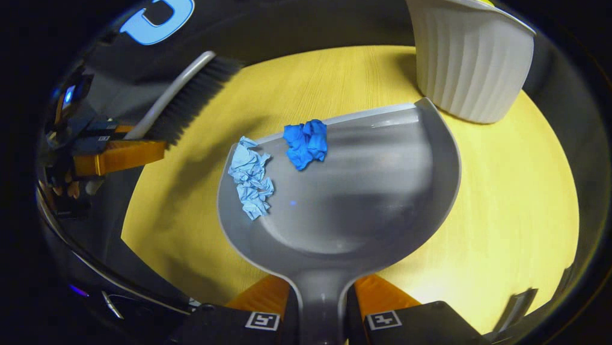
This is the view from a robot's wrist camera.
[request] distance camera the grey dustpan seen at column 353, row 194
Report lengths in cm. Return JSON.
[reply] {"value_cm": 16.4}
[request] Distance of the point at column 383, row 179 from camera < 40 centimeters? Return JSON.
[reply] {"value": true}
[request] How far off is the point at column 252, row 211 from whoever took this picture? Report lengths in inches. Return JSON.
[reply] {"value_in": 7.1}
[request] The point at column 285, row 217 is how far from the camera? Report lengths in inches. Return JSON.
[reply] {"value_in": 7.0}
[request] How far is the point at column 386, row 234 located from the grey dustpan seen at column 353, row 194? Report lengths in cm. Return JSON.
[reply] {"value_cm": 4.9}
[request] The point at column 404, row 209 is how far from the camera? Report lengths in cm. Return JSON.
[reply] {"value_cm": 14.1}
